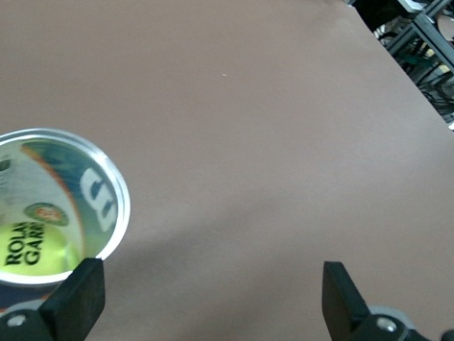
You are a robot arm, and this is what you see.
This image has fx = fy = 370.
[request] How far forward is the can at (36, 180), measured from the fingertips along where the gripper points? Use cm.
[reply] 4.3 centimetres
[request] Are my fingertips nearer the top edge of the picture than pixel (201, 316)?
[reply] yes
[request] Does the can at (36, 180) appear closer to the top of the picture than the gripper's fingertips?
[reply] yes
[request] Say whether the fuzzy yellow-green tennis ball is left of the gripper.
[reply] yes
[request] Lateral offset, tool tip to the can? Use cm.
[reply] left by 10.0 centimetres
